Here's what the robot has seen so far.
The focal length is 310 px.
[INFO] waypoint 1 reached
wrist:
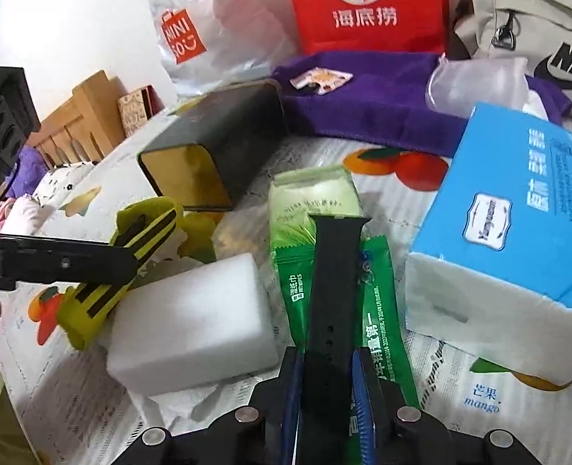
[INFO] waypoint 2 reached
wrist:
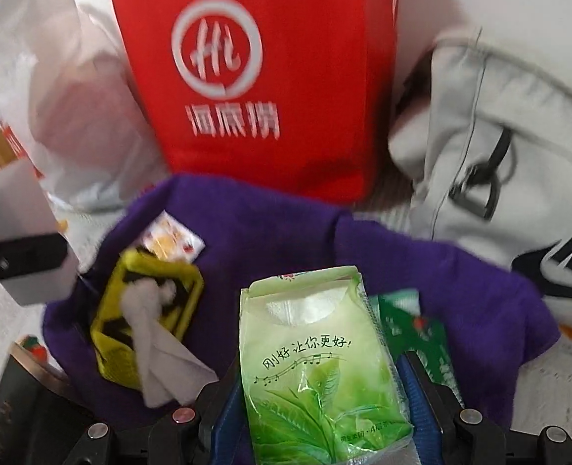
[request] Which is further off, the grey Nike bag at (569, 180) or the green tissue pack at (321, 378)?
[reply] grey Nike bag
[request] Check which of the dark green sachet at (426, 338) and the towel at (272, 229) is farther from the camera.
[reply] towel
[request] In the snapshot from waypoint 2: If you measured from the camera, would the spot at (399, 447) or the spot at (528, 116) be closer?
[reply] spot at (399, 447)
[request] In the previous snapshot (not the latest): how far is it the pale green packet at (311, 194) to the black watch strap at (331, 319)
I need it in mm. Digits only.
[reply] 79
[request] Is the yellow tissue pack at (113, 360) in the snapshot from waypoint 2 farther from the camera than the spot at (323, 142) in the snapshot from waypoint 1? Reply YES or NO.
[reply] NO
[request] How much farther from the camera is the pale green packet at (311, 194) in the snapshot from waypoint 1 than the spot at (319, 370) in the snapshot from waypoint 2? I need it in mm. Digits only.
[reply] 81
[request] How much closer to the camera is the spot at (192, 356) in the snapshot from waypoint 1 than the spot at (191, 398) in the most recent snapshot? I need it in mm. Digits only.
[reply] 48
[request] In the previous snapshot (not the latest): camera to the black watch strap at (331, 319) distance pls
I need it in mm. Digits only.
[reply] 123
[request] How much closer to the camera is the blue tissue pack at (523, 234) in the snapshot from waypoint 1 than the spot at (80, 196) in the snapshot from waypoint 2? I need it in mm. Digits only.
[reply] 230
